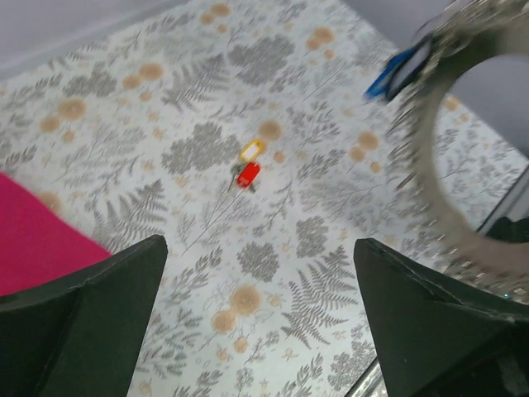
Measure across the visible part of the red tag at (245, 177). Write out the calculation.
Physical size ~ 4.5 cm
Opposite edges: (239, 186), (256, 164)
Size in the image = sqrt((256 - 239)**2 + (186 - 164)**2) = 28 px
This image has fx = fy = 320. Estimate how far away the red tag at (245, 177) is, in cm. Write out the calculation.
Depth = focal length * physical size / size in the image = 320 * 4.5 / 28 = 51.4 cm
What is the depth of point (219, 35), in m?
0.63
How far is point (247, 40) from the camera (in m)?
0.64
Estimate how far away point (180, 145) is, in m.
0.52
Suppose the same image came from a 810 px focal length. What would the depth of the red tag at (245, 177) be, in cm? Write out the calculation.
Depth = focal length * physical size / size in the image = 810 * 4.5 / 28 = 130.2 cm
